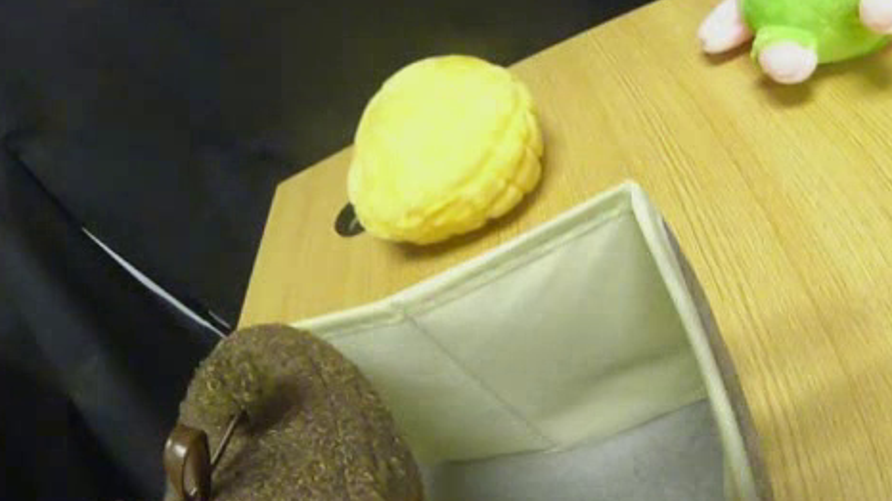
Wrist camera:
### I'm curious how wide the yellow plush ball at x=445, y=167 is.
0.133 metres.

